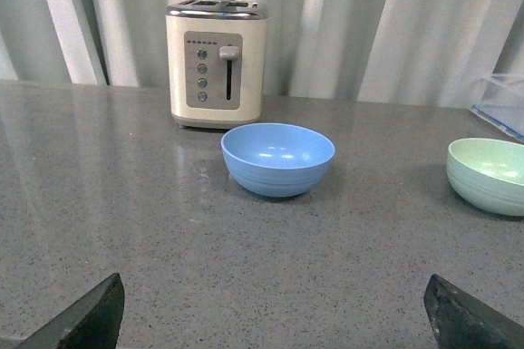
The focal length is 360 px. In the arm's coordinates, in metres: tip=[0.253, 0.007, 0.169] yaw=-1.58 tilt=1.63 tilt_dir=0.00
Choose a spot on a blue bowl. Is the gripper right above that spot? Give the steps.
Blue bowl: at (278, 159)
Spot straight below the gripper: below the picture
Offset right in the picture ~ 0.050 m
Offset up in the picture ~ 0.390 m
Picture right, in the arm's axes = (cos(yaw), sin(yaw)) = (cos(-1.58), sin(-1.58)) = (-0.009, -1.000)
Picture up, in the arm's axes = (-sin(yaw), cos(yaw)) = (1.000, -0.009)
Move = offset right * picture right + offset up * picture up = 0.050 * (-0.009, -1.000) + 0.390 * (1.000, -0.009) = (0.390, -0.054) m
New position = tip + move = (0.253, 0.007) + (0.390, -0.054) = (0.643, -0.047) m
Length of the move = sqrt(0.390**2 + (-0.054)**2) = 0.394 m
Lined up (within 0.02 m)? 0.394 >= 0.02, so no
